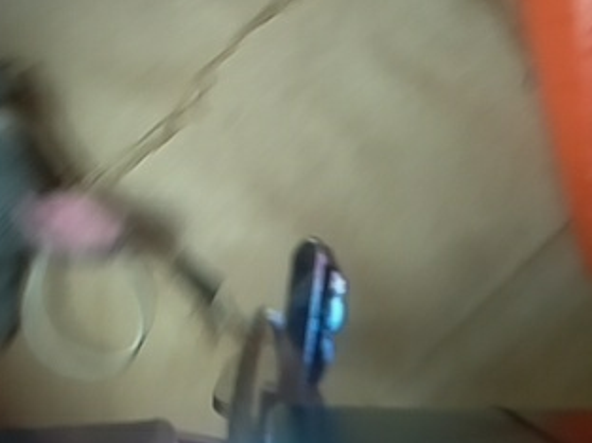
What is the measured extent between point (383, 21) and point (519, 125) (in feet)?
0.138

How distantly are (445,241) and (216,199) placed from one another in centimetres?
5.9

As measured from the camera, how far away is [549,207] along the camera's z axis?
0.159 meters

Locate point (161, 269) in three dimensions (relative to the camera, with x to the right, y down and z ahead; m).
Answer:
(-0.035, 0.013, 0.163)

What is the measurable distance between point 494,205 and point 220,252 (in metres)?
0.069

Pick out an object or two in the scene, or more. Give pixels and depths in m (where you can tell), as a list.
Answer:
- wire ring (86, 313)
- silver keys (309, 301)
- carrot (589, 29): 0.138 m

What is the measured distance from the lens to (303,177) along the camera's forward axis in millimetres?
164

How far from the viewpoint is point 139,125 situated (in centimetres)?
16.7

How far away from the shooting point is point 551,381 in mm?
156

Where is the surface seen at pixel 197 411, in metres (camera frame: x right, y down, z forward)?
(-0.026, 0.051, 0.163)

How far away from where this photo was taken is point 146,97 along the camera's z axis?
16.6 cm

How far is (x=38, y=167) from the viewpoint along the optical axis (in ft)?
0.542

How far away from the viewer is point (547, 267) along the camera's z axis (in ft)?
0.518

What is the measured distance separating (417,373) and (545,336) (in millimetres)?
32

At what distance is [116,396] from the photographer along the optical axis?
164 millimetres
